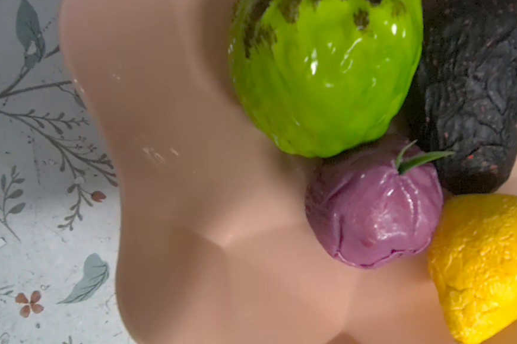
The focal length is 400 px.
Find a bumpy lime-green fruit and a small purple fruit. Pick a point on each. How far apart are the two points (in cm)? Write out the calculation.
Bumpy lime-green fruit: at (327, 31), depth ≈ 12.6 cm
Small purple fruit: at (374, 196), depth ≈ 15.5 cm
Gap in the image plane ≈ 5.2 cm
Depth gap = 15.5 - 12.6 = 2.9 cm
Distance = √(gap in the image plane² + depth gap²) = √(5.2² + 2.9²) = 6.0 cm
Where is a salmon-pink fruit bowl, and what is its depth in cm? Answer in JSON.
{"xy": [236, 295], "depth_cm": 17.1}
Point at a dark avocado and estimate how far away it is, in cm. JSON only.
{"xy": [465, 107], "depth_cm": 16.2}
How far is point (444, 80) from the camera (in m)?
0.160
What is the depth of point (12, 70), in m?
0.183
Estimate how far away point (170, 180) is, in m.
0.160
